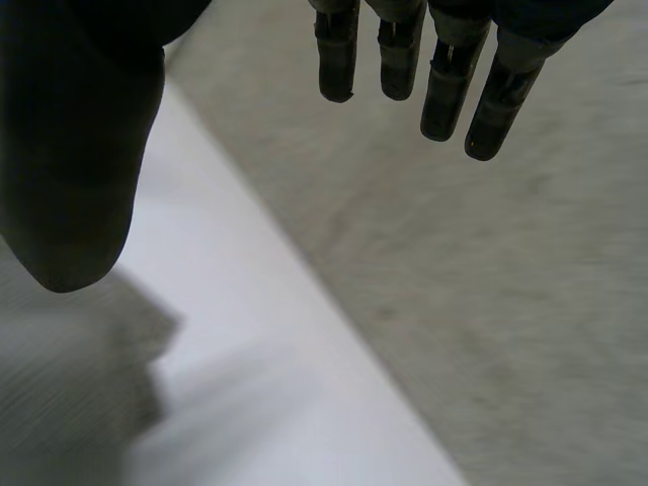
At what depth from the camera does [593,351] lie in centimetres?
57.2

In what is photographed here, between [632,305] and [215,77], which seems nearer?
[632,305]

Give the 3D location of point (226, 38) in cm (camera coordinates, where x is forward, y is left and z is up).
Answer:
(87.9, 20.9, 44.5)

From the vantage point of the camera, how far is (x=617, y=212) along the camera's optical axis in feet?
1.82

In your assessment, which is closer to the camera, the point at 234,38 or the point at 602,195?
the point at 602,195

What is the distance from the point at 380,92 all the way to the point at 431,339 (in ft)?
1.45

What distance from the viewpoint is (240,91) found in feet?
2.83

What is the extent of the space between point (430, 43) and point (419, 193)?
253 mm

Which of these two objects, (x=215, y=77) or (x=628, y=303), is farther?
(x=215, y=77)

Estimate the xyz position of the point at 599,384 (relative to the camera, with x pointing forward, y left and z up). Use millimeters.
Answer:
(569, -403, -209)

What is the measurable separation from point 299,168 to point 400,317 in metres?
0.35

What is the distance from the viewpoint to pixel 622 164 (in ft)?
1.81

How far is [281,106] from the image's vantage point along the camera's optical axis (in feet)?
2.67

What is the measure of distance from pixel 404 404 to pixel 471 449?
0.409 ft

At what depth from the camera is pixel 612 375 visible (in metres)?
0.56

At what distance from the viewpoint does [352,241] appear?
74.5 centimetres

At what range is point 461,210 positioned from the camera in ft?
2.15

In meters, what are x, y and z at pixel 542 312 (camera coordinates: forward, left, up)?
(0.601, -0.337, -0.110)

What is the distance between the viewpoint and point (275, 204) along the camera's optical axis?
0.82m

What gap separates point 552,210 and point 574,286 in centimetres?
11.6

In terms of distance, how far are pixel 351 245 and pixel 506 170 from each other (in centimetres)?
29.0
